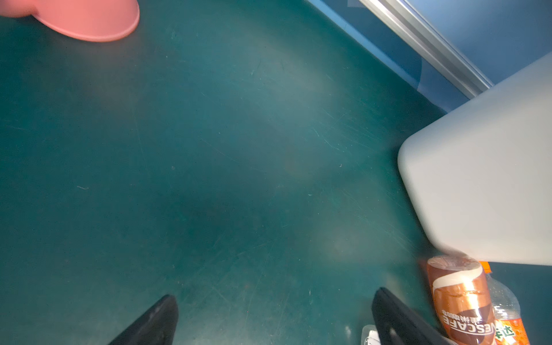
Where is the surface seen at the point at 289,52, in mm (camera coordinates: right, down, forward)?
(23, -180, 287)

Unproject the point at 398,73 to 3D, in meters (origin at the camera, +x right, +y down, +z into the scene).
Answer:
(0.255, -0.209, 0.395)

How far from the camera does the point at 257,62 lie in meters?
0.258

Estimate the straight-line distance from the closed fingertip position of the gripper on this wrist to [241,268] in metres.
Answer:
0.102

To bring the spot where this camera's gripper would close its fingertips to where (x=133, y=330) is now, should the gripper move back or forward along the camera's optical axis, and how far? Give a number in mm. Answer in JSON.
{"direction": "back", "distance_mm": 24}

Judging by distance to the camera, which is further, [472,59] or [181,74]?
[472,59]

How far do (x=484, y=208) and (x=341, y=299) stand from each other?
200mm

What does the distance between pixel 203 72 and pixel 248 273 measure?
0.213 meters

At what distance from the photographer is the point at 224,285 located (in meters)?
0.178

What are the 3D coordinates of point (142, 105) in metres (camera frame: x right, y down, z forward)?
(-0.128, -0.070, 0.188)

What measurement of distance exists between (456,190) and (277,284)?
25.3cm

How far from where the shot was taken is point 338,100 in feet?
0.999

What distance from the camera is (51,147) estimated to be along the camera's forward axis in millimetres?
153

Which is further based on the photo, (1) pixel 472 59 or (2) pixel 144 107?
(1) pixel 472 59

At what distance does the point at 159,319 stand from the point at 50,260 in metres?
0.128

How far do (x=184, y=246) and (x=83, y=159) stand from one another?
0.349 ft

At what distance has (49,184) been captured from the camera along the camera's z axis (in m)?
0.147

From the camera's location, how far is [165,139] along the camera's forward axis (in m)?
0.189

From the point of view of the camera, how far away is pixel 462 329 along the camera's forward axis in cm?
23.8

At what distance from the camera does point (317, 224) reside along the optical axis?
0.765 ft

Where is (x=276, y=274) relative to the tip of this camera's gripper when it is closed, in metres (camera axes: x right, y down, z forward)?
(0.003, 0.038, 0.105)

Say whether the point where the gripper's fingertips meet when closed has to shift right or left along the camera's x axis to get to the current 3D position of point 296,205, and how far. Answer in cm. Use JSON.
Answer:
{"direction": "right", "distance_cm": 2.8}

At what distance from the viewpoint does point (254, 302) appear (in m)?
0.184

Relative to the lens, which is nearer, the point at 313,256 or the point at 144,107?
the point at 144,107

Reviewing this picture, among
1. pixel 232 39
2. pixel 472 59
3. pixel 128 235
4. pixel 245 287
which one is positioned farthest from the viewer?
pixel 472 59

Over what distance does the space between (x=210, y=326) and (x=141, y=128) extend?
17.8 cm

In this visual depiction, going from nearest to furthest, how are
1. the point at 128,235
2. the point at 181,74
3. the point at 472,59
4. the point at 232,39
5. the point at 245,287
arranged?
the point at 128,235 < the point at 245,287 < the point at 181,74 < the point at 232,39 < the point at 472,59
